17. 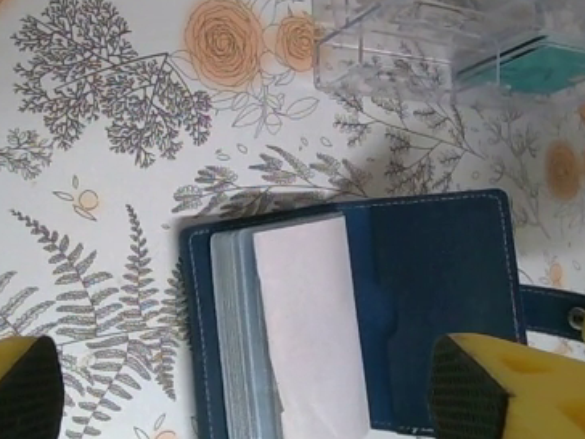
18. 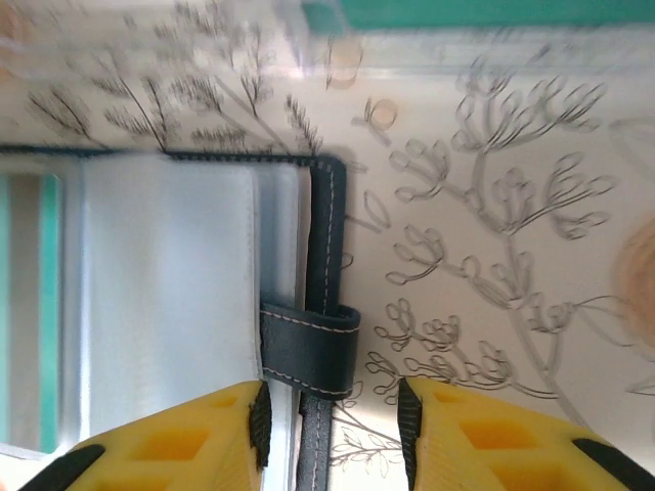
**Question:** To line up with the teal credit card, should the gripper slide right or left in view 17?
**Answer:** Right

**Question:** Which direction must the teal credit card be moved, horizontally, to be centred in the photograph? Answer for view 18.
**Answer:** Right

